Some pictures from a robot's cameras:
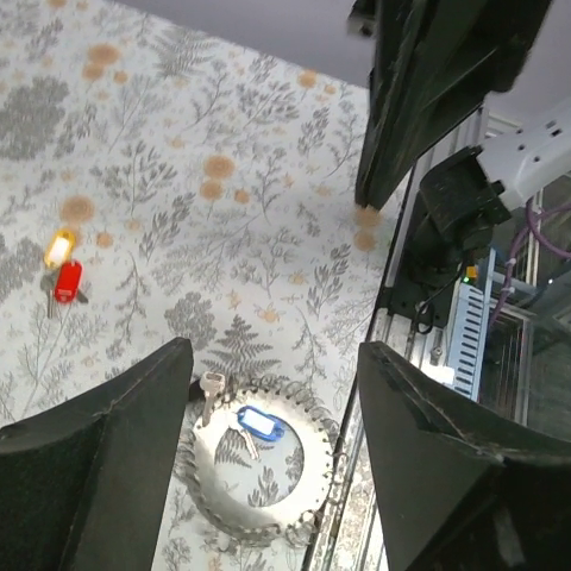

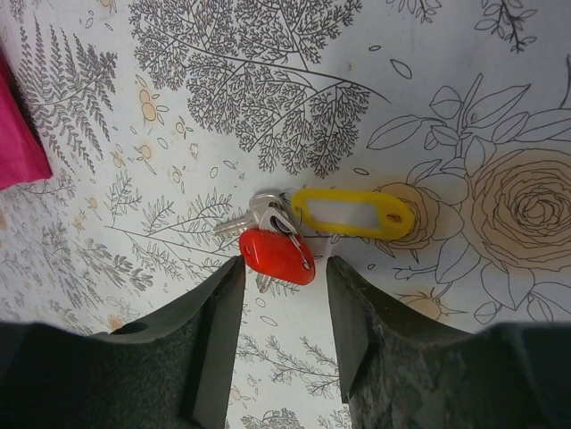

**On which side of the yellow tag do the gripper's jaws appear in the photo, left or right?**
left

